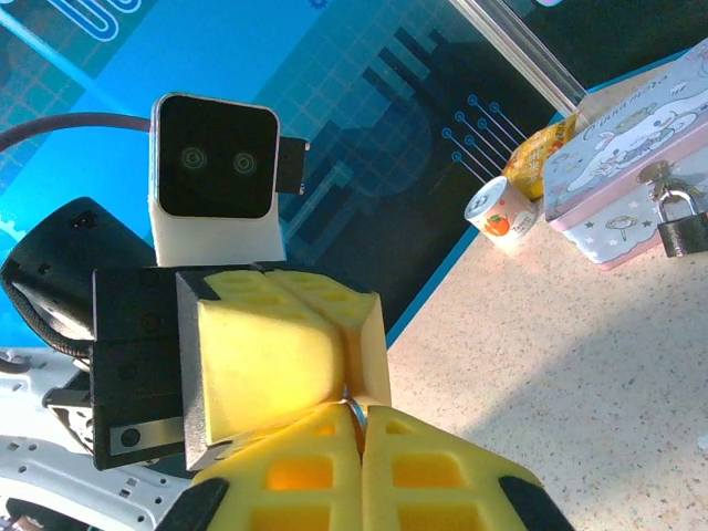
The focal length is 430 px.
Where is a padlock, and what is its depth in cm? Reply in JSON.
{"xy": [684, 235], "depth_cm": 32.6}
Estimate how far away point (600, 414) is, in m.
0.31
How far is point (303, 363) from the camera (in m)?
0.09
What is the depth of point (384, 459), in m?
0.07
